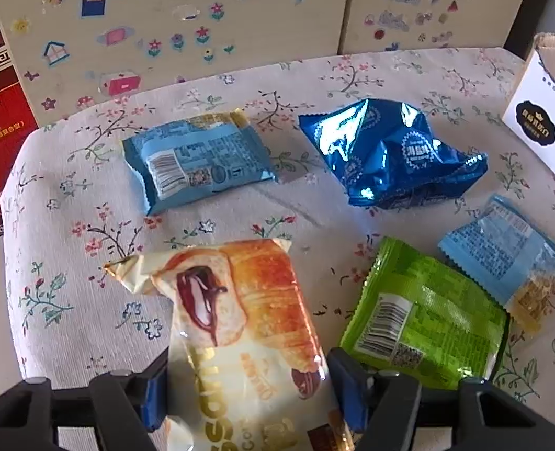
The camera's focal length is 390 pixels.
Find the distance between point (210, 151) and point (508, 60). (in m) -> Around 0.40 m
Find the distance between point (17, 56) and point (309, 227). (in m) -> Around 0.23 m
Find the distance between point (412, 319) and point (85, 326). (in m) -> Around 0.15 m
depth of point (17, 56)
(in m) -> Around 0.21 m
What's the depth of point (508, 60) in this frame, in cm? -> Around 39 cm
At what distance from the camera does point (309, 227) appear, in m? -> Around 0.20 m
